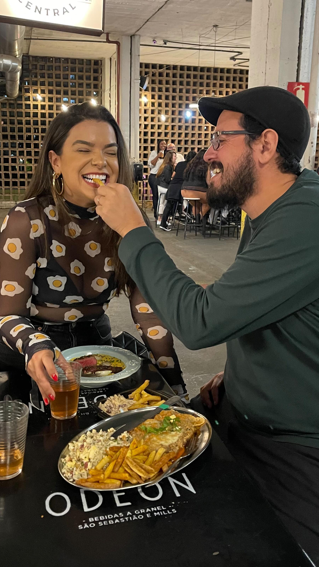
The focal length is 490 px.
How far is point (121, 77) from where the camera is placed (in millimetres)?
9928

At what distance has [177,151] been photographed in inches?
503

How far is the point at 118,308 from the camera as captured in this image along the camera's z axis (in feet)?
15.4

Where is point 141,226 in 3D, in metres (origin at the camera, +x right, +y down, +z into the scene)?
(-0.04, -0.14, 1.18)

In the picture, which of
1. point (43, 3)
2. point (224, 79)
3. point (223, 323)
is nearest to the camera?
point (223, 323)

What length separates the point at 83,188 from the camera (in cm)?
163

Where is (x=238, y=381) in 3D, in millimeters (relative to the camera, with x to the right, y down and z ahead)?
(209, 259, 1305)

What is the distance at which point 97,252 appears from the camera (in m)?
1.71

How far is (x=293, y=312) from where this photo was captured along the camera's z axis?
113 centimetres

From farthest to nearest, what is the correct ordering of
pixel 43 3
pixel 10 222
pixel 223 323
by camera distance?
pixel 43 3 > pixel 10 222 > pixel 223 323

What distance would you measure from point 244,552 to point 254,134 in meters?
0.92

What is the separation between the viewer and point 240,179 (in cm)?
128

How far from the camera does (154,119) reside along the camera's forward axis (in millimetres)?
12334

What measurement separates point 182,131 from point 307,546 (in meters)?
12.4

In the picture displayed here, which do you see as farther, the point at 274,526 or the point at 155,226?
the point at 155,226

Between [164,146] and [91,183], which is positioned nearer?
[91,183]

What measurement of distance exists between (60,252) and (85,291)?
0.52ft

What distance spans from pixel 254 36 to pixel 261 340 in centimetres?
378

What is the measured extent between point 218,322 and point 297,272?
20 cm

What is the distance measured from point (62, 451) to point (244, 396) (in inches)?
20.0

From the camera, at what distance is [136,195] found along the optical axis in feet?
15.6

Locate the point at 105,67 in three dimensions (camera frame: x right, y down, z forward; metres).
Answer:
(-1.31, -5.27, 11.63)
